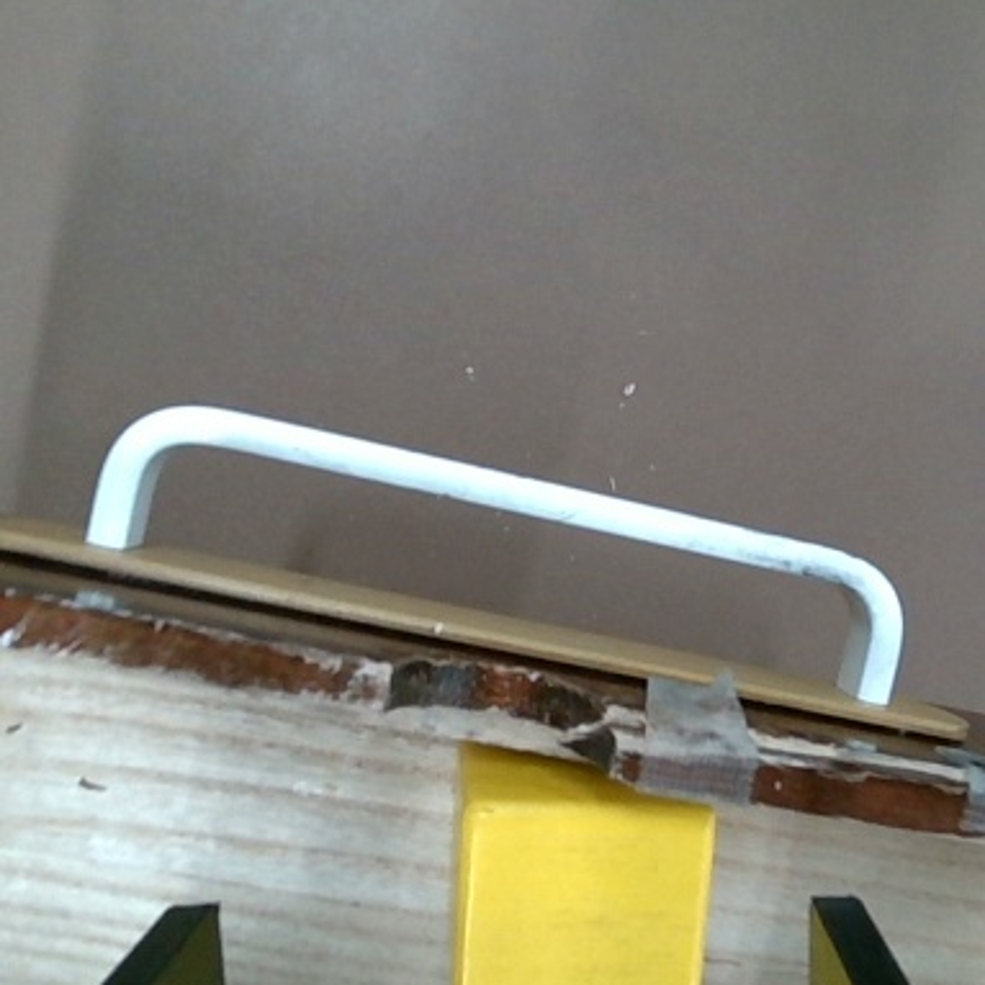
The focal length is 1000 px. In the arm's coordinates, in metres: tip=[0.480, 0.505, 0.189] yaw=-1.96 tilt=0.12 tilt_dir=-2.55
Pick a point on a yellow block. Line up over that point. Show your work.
Yellow block: pixel (585, 873)
Going straight down, the gripper lands at: (511, 852)
Offset right in the picture ≈ 0.014 m
Offset up in the picture ≈ -0.005 m
Picture right, in the arm's axes = (cos(yaw), sin(yaw)) = (cos(-1.96), sin(-1.96)) = (-0.379, -0.925)
Picture up, in the arm's axes = (-sin(yaw), cos(yaw)) = (0.925, -0.379)
Move = offset right · picture right + offset up · picture up = 0.014 · (-0.379, -0.925) + (-0.005) · (0.925, -0.379) = (-0.010, -0.011) m
Goal = tip + move = (0.480, 0.505) + (-0.010, -0.011) = (0.470, 0.494) m
Length of the move = √((-0.010)² + (-0.011)²) = 0.015 m
Lined up before moving (within 0.02 m)? 0.015 < 0.02, so yes
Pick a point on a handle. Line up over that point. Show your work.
Handle: pixel (122, 505)
Going straight down, the gripper lands at: (511, 852)
Offset right in the picture ≈ -0.071 m
Offset up in the picture ≈ 0.065 m
Picture right, in the arm's axes = (cos(yaw), sin(yaw)) = (cos(-1.96), sin(-1.96)) = (-0.379, -0.925)
Picture up, in the arm's axes = (-sin(yaw), cos(yaw)) = (0.925, -0.379)
Move = offset right · picture right + offset up · picture up = -0.071 · (-0.379, -0.925) + 0.065 · (0.925, -0.379) = (0.087, 0.041) m
Goal = tip + move = (0.480, 0.505) + (0.087, 0.041) = (0.567, 0.546) m
Length of the move = √(0.087² + 0.041²) = 0.096 m
Lined up before moving (within 0.02 m)? 0.096 ≥ 0.02, so no
